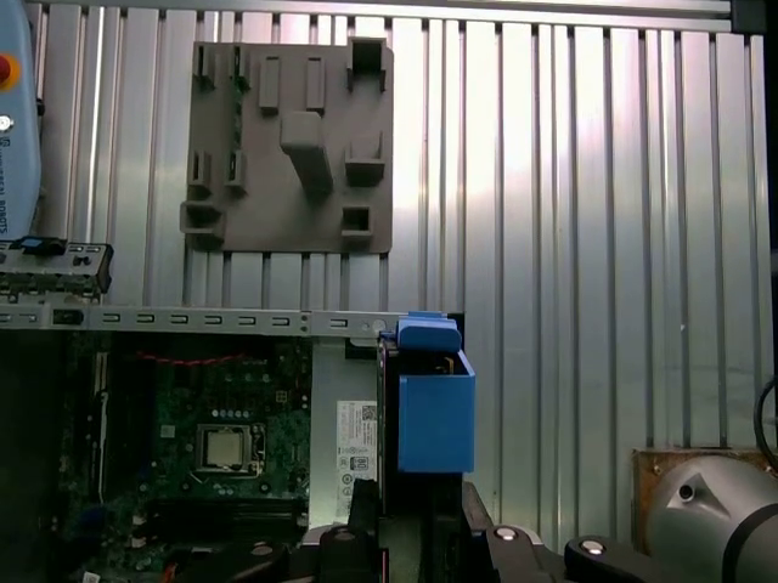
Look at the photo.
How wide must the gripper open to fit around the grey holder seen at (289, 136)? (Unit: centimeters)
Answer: 20.5 cm
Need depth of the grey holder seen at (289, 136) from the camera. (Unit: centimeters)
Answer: 34.9 cm
